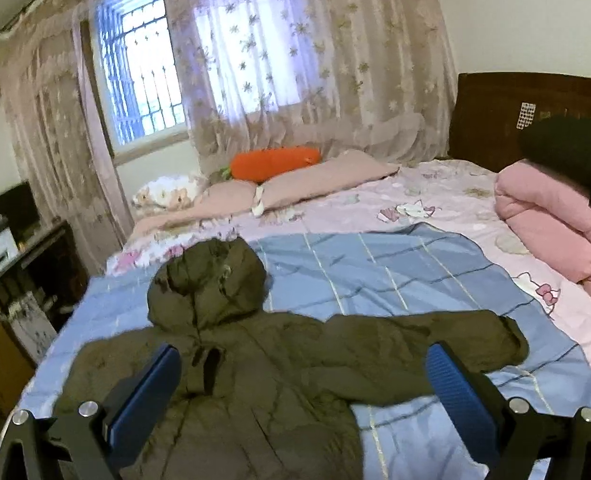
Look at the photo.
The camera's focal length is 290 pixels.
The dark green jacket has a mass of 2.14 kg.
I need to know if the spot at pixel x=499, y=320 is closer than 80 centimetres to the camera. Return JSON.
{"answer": true}
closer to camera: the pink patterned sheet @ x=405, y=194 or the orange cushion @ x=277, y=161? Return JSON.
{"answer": "pink patterned sheet"}
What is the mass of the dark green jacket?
The dark green jacket has a mass of 2.14 kg.
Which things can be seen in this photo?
A bed with sheets and pillows, a dark green jacket, patterned curtains, a barred window and two gripper fingers are in view.
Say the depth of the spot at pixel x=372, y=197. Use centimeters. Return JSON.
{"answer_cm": 119.1}
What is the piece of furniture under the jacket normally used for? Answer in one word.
Sleeping
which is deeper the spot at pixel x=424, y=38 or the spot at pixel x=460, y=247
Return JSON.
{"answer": "spot at pixel x=424, y=38"}
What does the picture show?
It shows a bedroom seen from a gripper's camera, with a dark green hooded jacket spread out on a bed beside a curtained window.
